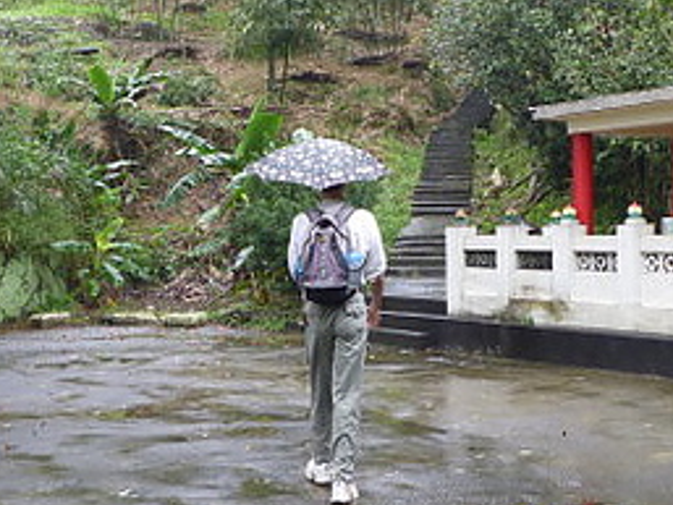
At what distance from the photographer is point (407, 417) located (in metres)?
8.22

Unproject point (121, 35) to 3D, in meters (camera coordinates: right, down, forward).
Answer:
(-5.97, -6.05, 27.65)

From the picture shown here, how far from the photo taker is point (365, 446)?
7.05 meters

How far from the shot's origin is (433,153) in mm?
22369

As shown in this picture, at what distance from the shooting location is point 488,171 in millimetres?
21863

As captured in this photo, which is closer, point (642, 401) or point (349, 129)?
point (642, 401)

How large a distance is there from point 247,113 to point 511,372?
13855mm

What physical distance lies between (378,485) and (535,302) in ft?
22.7

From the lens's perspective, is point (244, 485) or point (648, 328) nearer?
point (244, 485)

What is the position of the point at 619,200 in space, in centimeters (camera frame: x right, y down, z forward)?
(492, -92, 1746)

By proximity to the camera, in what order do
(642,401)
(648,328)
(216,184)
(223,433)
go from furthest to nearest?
(216,184), (648,328), (642,401), (223,433)

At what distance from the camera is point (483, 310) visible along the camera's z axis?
1309cm

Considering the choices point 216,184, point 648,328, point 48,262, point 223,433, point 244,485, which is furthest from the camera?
point 216,184

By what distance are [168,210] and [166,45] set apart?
8.03 m

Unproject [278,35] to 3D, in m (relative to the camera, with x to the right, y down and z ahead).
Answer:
(-1.35, -5.10, 23.33)

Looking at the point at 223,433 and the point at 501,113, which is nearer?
the point at 223,433

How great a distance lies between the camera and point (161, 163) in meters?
21.9

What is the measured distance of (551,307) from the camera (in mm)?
12232

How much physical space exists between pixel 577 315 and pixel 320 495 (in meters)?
6.93

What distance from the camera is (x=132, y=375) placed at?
34.4 feet

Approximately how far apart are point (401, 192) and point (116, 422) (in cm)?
1457

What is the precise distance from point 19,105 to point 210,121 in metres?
4.21

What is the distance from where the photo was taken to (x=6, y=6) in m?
28.8
